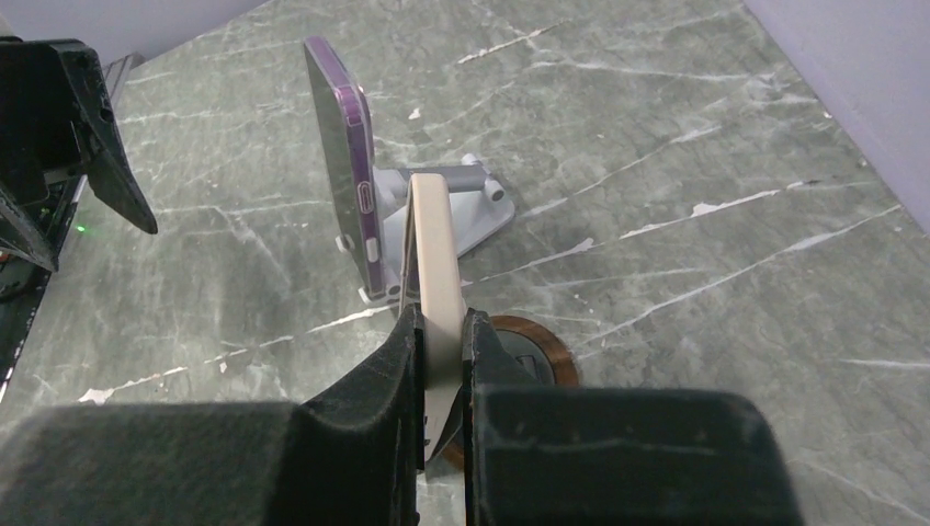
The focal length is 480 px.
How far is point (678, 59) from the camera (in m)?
0.349
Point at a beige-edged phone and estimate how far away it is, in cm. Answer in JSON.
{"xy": [431, 256], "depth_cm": 14.0}
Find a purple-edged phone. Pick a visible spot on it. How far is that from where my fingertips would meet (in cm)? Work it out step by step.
Where the fingertips would meet: pixel (455, 320), depth ~ 14.9 cm
Purple-edged phone: pixel (340, 103), depth ~ 21.0 cm
Ahead = object depth - fingertip depth = 21.0 - 14.9 = 6.1 cm
Right of the fingertips ~ -5.3 cm
Down from the fingertips ~ -8.9 cm
Total distance = sqrt(ahead**2 + right**2 + down**2) = sqrt(6.1**2 + (-5.3)**2 + (-8.9)**2) = 12.0 cm
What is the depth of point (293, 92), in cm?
50.6
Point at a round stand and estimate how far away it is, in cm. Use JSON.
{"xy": [534, 345], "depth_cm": 27.6}
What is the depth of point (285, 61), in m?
0.541
